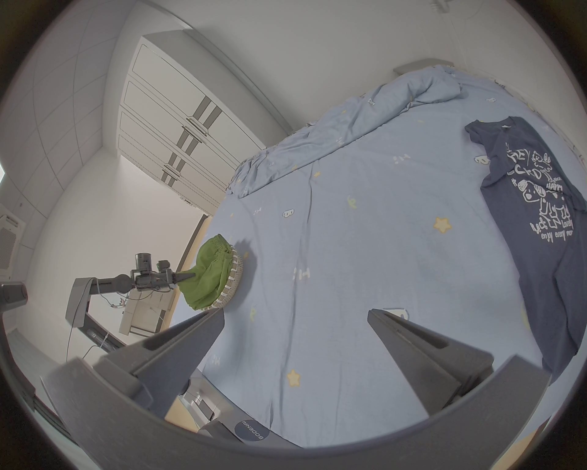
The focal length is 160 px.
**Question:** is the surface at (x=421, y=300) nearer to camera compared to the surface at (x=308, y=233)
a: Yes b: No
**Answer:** a

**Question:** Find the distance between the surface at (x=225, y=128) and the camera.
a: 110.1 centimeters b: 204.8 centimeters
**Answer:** a

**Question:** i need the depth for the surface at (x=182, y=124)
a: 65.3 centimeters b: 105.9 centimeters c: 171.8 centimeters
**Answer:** b

